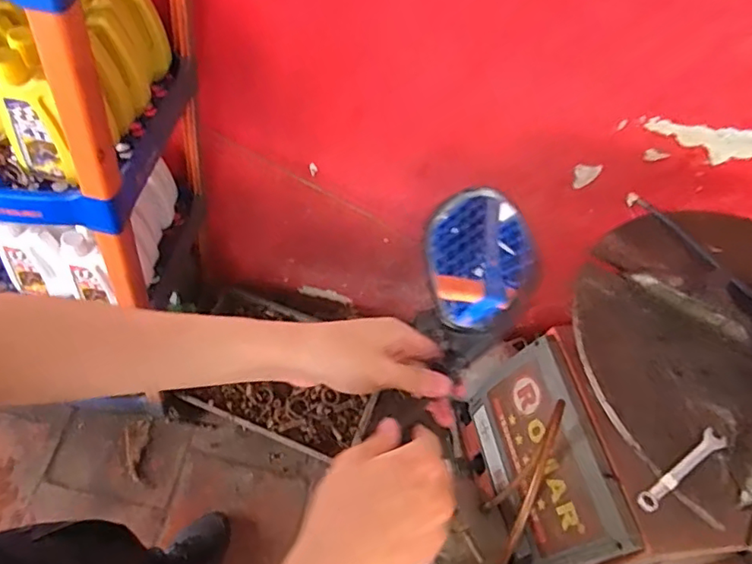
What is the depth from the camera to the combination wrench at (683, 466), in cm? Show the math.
Edges: (642, 510), (719, 435)
Actual span across the view: about 12.4 cm
Span in pixels = sqrt((719 - 642)^2 + (510 - 435)^2) = 107 px
Focal length: about 560 px
Depth = focal length * actual span / span in pixels = 560 * 12.4 / 107 = 64.9 cm
